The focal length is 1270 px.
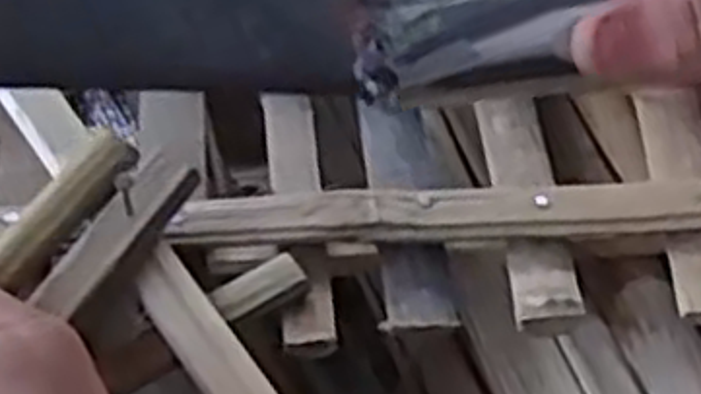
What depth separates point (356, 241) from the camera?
1.288 feet

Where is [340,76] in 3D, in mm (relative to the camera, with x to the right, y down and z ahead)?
(-2, -26, 275)

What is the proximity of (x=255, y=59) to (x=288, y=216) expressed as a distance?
125 mm

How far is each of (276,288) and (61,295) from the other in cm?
6.2

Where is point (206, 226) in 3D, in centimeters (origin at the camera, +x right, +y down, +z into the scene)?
(-4.4, 0.9, 38.6)

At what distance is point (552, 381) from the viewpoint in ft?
1.33

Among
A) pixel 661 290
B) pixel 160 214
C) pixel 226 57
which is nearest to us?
pixel 226 57

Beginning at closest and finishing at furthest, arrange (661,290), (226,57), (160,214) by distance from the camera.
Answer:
1. (226,57)
2. (160,214)
3. (661,290)

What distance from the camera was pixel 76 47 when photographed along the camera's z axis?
258mm

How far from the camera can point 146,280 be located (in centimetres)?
36.9

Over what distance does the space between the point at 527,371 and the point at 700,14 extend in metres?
0.17

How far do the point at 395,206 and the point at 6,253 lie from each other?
0.12m

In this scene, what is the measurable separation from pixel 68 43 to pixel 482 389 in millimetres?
207

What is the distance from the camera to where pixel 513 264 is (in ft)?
1.29

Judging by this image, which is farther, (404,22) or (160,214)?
(160,214)

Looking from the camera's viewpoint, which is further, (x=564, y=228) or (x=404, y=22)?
(x=564, y=228)

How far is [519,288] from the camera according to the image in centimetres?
38.9

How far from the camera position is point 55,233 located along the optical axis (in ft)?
1.20

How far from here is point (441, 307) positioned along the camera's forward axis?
38.4 centimetres

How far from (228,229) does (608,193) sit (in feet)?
0.40

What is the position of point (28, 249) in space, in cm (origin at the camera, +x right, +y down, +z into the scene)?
(-9.2, 1.5, 36.3)

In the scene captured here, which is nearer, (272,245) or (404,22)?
(404,22)

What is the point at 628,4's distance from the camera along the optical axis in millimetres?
281
